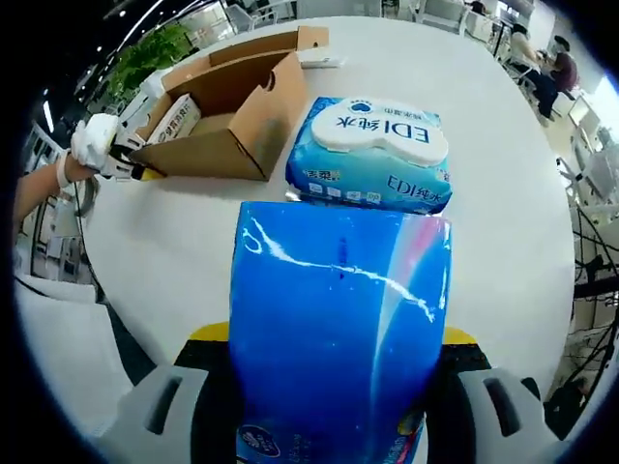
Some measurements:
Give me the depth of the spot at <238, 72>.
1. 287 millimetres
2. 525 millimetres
1. 287 millimetres
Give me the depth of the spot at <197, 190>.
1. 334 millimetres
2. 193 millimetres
1. 334 millimetres
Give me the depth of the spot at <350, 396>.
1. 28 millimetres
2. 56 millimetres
2. 56 millimetres
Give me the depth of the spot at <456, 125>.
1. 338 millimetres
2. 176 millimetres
1. 338 millimetres
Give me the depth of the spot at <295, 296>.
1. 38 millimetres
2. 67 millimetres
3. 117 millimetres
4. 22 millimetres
2. 67 millimetres
